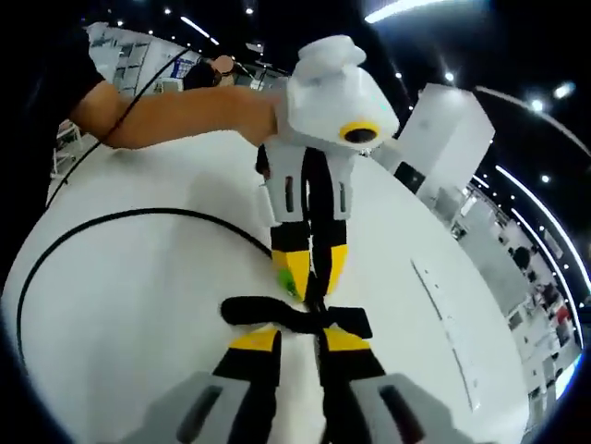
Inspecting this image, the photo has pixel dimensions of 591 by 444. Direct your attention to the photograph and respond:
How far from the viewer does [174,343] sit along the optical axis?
0.095 meters

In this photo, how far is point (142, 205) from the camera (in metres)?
0.166

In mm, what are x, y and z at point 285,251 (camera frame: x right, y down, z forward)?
(-9, 12, 142)

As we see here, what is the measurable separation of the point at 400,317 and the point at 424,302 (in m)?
0.081

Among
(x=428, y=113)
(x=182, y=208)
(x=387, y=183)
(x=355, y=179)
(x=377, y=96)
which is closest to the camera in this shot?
(x=377, y=96)

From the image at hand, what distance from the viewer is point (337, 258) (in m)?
0.168

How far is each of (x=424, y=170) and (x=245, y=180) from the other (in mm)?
2827

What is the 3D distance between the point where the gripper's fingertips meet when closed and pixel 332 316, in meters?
0.045

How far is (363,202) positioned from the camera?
443 millimetres

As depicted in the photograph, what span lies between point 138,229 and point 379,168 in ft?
4.089

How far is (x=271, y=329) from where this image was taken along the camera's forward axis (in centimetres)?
10.2

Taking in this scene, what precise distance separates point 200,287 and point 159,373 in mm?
78

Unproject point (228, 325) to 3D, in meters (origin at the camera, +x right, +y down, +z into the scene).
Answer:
(-0.051, 0.066, 0.125)

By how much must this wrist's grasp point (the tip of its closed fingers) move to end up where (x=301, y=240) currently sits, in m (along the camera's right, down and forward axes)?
(-0.009, -0.050, 0.018)

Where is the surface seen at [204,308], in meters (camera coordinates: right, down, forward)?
(-0.070, 0.055, 0.126)

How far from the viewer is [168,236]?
0.517ft

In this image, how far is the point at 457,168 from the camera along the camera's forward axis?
2.079 metres

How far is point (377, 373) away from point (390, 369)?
0.420 feet

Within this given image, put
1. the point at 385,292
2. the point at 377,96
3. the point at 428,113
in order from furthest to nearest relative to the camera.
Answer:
the point at 428,113, the point at 385,292, the point at 377,96

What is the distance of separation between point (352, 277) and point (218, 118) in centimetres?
24.3

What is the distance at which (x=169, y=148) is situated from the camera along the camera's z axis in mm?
287

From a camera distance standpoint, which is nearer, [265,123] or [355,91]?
[355,91]

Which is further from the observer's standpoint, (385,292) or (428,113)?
(428,113)

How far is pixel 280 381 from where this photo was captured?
10.6 cm

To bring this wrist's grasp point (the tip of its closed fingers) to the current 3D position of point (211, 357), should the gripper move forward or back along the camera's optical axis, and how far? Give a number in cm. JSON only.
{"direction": "back", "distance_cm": 2.7}

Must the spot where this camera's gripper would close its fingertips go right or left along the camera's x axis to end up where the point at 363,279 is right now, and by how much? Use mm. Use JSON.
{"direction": "right", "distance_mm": 68}

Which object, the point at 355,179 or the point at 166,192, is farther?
the point at 355,179
